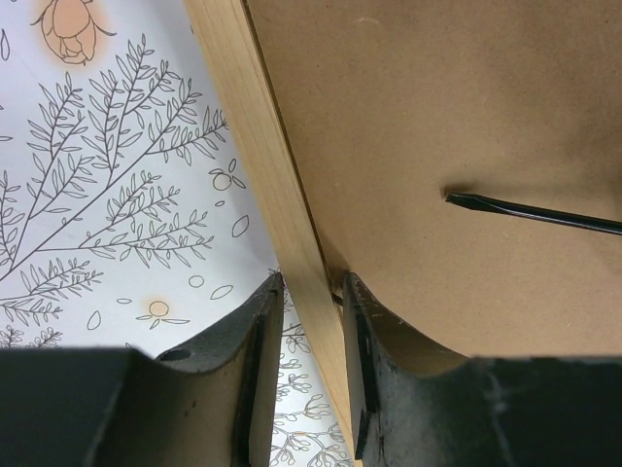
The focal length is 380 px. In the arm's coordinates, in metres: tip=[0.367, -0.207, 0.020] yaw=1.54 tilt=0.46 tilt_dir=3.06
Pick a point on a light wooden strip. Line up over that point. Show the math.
Light wooden strip: at (221, 26)
Going straight down, the gripper lands at: (311, 284)
Gap right in the image ≈ -0.027 m
Gap up in the image ≈ 0.089 m
Image right, in the arm's axes = (cos(yaw), sin(yaw)) = (cos(1.54), sin(1.54)) = (0.031, 1.000)
Image up, in the arm's axes = (-sin(yaw), cos(yaw)) = (-1.000, 0.031)
Move = gap right * image right + gap up * image up = -0.027 * (0.031, 1.000) + 0.089 * (-1.000, 0.031) = (-0.090, -0.024) m
Target = tip + move = (0.367, -0.207) + (-0.090, -0.024) = (0.277, -0.231) m
Distance to move = sqrt((-0.090)^2 + (-0.024)^2) = 0.093 m
Lined up before the move (within 0.02 m)? 0.093 >= 0.02, so no
